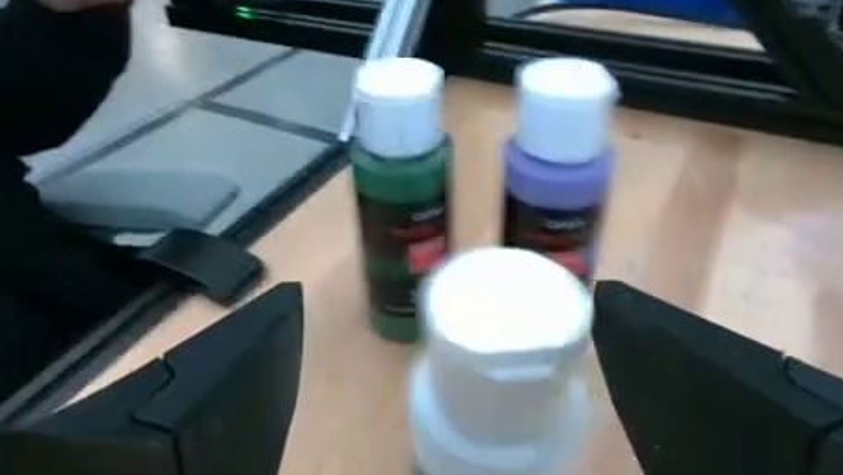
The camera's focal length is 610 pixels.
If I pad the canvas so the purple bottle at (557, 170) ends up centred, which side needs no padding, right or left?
left

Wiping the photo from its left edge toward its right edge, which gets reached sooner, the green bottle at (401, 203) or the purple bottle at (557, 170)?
the green bottle

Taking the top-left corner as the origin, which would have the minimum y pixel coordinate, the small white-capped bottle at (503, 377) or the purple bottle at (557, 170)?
the purple bottle

